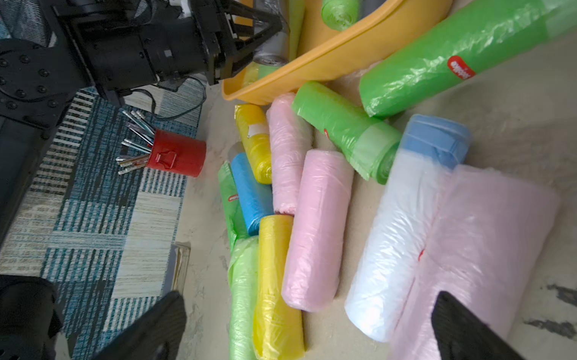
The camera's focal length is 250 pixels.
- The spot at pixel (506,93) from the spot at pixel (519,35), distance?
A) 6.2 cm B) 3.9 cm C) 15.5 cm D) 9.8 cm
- B) 3.9 cm
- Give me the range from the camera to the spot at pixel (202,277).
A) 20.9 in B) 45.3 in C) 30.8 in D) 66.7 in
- A) 20.9 in
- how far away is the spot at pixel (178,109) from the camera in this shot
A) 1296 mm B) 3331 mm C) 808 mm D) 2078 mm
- C) 808 mm
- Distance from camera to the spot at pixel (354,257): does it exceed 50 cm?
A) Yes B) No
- B) No
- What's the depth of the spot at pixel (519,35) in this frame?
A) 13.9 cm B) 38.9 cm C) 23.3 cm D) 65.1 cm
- A) 13.9 cm
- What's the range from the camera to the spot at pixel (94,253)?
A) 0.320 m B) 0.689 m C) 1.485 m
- B) 0.689 m
